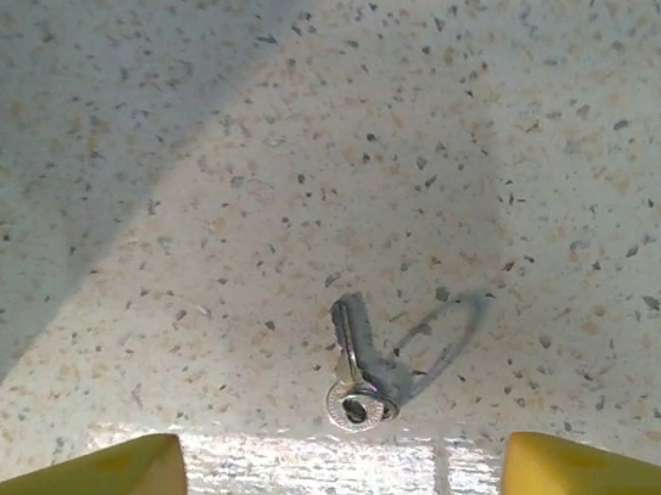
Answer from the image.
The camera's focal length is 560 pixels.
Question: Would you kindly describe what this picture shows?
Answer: A small silvery metal object that looks like a key with a round end lies on a pale speckled surface, with two yellow gripper fingertips at the bottom corners.

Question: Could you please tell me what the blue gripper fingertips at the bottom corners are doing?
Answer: The fingertips at the bottom corners are actually yellow, and they are apart and not holding anything.

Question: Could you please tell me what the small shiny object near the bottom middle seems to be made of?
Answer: Silvery metal

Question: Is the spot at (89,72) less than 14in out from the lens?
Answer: Yes.

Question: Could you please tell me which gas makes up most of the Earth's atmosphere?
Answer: Nitrogen

